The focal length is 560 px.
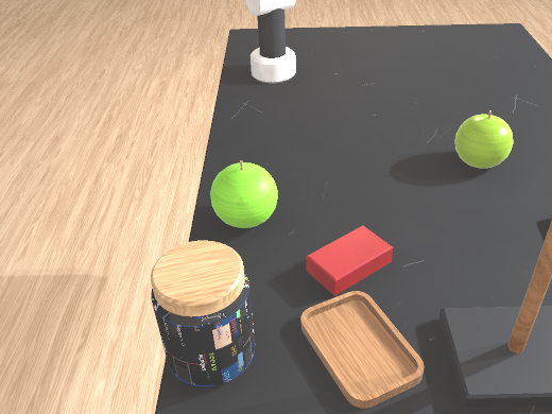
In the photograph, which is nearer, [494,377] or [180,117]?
[494,377]

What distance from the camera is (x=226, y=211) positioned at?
560 mm

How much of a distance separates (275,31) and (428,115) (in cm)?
25.0

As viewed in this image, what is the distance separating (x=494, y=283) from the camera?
1.693 feet

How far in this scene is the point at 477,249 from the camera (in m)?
0.553

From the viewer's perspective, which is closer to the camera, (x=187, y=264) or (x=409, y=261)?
(x=187, y=264)

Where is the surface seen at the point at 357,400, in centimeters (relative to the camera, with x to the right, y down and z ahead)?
(6.1, 14.5, 41.7)

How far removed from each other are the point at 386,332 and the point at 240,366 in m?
0.128

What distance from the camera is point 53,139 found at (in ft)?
8.066

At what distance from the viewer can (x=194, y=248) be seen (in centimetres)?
42.6

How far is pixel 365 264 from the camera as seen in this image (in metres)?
0.516

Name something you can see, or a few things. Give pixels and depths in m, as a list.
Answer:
- tray (361, 348): 0.461 m
- block (348, 259): 0.518 m
- jar (204, 312): 0.389 m

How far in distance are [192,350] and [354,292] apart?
16.2 centimetres

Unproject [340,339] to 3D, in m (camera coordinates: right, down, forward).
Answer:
(0.054, 0.111, 0.470)

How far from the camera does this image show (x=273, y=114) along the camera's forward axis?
2.571 ft

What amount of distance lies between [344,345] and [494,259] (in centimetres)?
18.5

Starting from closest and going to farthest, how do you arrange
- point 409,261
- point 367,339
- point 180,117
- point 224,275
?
point 224,275 → point 367,339 → point 409,261 → point 180,117

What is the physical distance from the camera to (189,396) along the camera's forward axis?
436mm
